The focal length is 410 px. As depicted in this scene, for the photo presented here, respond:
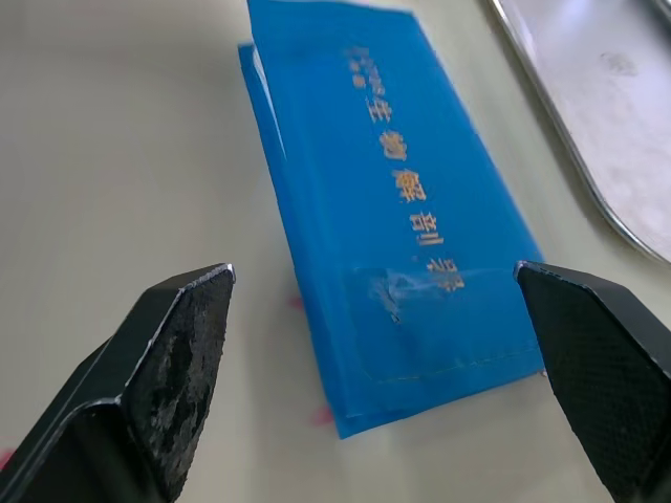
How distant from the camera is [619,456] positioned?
0.066 meters

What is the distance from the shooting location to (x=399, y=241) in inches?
5.20

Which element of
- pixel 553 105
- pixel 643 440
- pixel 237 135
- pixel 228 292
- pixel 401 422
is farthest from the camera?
pixel 553 105

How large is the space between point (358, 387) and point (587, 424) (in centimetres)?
5.4

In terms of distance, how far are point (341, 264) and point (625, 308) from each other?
73mm

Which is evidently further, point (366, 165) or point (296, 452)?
point (366, 165)

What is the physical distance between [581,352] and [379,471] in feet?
0.224

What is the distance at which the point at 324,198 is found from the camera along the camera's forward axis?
13.5 centimetres

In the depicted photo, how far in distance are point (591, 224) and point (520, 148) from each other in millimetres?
47

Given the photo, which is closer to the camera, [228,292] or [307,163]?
[228,292]

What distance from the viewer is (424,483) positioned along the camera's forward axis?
116 millimetres

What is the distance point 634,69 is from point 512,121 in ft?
0.385

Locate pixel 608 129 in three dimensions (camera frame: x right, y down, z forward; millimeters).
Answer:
(145, -62, 213)

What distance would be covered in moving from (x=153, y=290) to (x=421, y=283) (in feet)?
0.260

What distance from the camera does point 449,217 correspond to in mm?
143

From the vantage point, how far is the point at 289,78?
158mm

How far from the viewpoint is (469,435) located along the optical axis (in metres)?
0.123

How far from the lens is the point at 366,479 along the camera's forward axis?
0.373 ft

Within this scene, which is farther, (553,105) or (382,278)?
(553,105)

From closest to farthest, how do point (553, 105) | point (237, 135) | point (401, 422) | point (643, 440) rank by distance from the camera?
point (643, 440) → point (401, 422) → point (237, 135) → point (553, 105)

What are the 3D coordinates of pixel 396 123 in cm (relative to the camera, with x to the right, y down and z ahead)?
(2.5, -4.8, 16.0)

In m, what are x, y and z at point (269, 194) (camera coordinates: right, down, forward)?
(-0.024, -0.020, 0.153)

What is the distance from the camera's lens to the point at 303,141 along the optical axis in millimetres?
146
